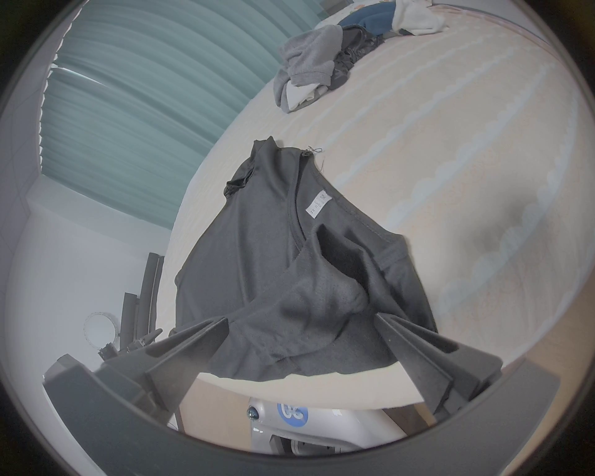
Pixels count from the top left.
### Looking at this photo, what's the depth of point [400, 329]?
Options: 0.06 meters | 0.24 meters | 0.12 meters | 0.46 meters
0.06 meters

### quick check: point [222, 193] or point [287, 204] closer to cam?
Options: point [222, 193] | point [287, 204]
point [287, 204]

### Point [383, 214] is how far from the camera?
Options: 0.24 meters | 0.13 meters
0.13 meters

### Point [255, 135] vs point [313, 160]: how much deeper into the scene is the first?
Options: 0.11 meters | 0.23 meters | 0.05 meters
0.23 meters

